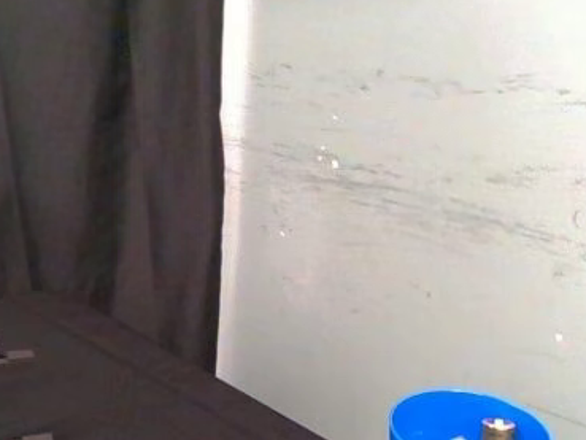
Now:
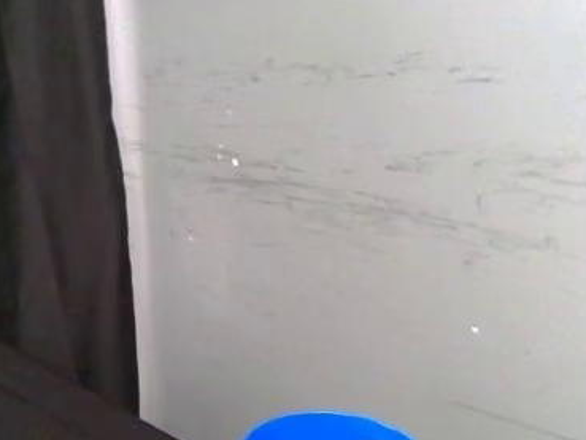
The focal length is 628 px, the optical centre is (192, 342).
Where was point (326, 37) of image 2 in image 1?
[439, 53]
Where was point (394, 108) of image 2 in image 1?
[500, 124]
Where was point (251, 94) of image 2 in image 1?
[358, 101]
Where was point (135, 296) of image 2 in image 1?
[222, 283]
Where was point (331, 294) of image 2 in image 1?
[417, 294]
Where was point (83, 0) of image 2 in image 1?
[204, 4]
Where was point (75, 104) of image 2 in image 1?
[187, 99]
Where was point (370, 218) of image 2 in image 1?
[465, 225]
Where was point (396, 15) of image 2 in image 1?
[511, 37]
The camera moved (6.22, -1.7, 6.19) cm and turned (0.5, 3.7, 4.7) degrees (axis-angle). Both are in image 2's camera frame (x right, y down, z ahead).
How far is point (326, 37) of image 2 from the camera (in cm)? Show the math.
In image 1: (439, 53)
Lens distortion: small
Corrected for the turn = (439, 53) rotated by (-0.5, -3.7, -4.7) degrees = (369, 49)
Parallax in x = 369 - 326 = 43 px
Pixels from centre = 369 - 192 = 177 px
Depth = (focal length * move right - pixels from centre * move ahead) / parallax = (628 * 6.22 - 177 * 6.19) / 43 = (3906.16 - 1095.63) / 43 = 2810.53 / 43 = 65.4 cm
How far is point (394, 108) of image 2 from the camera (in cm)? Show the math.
In image 1: (500, 124)
Lens distortion: small
Corrected for the turn = (500, 124) rotated by (-0.5, -3.7, -4.7) degrees = (433, 114)
Parallax in x = 433 - 394 = 39 px
Pixels from centre = 433 - 192 = 241 px
Depth = (focal length * move right - pixels from centre * move ahead) / parallax = (628 * 6.22 - 241 * 6.19) / 39 = (3906.16 - 1491.79) / 39 = 2414.37 / 39 = 61.9 cm
